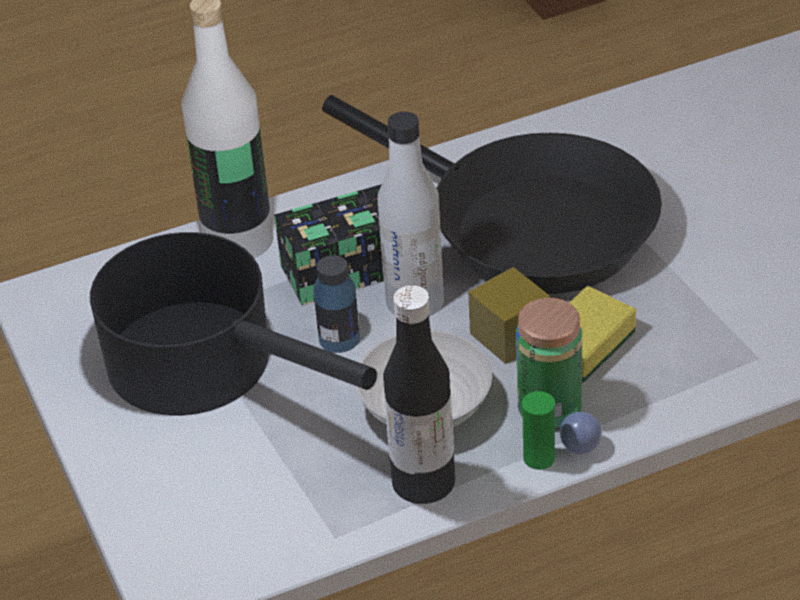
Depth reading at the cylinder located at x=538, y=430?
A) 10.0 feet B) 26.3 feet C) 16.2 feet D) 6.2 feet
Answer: D)
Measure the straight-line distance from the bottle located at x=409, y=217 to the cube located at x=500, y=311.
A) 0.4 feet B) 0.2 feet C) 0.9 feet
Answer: A)
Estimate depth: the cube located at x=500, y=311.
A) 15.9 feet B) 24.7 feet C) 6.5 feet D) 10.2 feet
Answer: C)
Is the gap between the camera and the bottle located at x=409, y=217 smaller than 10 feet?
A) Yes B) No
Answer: A)
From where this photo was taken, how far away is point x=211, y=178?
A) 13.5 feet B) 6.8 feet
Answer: B)
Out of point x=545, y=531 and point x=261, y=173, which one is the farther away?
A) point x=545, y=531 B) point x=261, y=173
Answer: A)
